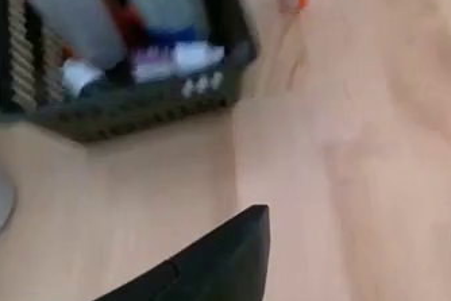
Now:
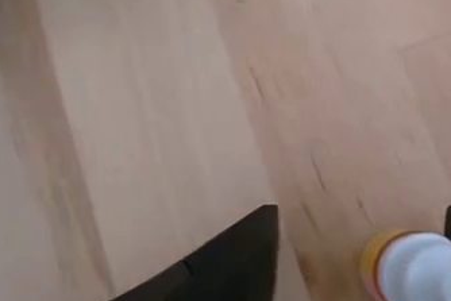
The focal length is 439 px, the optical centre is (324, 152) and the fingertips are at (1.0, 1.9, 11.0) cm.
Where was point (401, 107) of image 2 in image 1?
[428, 258]
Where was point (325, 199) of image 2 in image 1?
out of view
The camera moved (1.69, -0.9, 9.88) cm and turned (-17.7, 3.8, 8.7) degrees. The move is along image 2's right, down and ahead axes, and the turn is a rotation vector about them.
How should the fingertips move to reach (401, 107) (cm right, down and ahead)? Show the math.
Match in image 1: (428, 258)
Lens distortion: small
Corrected for the turn = (428, 258) rotated by (17.7, -3.8, -8.7) degrees = (400, 106)
Shift in x = 400 − 401 = -1 px, too small to triangulate
Estimated depth ≈ 12.5 cm
Right of the camera = (x − centre x) × depth / focal length = (401 − 324) × 12.5 / 439 = 2.2 cm
Down from the camera = (y − centre y) × depth / focal length = (107 − 152) × 12.5 / 439 = -1.3 cm
From the fingertips = (right, down, depth) − fingertips = (2.2, -1.3, 12.5) − (1.0, 1.9, 11.0) = (1.2, -3.2, 1.5) cm
Between the fingers? no
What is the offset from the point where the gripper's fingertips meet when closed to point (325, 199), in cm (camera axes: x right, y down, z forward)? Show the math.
Match in image 1: out of view, so can't triangulate
Estimated depth ≈ 11.9 cm
Right of the camera = (x − centre x) × depth / focal length = (325 − 324) × 11.9 / 439 = 0.0 cm
Down from the camera = (y − centre y) × depth / focal length = (199 − 152) × 11.9 / 439 = 1.3 cm
From the fingertips = (right, down, depth) − fingertips = (0.0, 1.3, 11.9) − (1.0, 1.9, 11.0) = (-1.0, -0.6, 0.9) cm
Between the fingers? maybe
